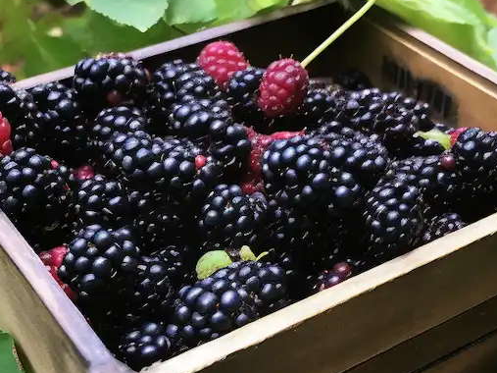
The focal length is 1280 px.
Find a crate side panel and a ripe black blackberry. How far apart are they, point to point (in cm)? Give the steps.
Crate side panel: pixel (358, 315), depth: about 37.3 cm
Ripe black blackberry: pixel (163, 167), depth: about 39.5 cm
Offset across the image: about 7.4 cm
Depth offset = 39.5 - 37.3 = 2.2 cm
Total distance = sqrt(offset across the image^2 + depth offset^2) = sqrt(7.4^2 + 2.2^2) = 7.7 cm
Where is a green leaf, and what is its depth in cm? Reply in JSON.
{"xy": [421, 8], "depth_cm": 51.5}
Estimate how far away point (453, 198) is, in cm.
42.4
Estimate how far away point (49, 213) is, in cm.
40.0
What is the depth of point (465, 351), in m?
0.422
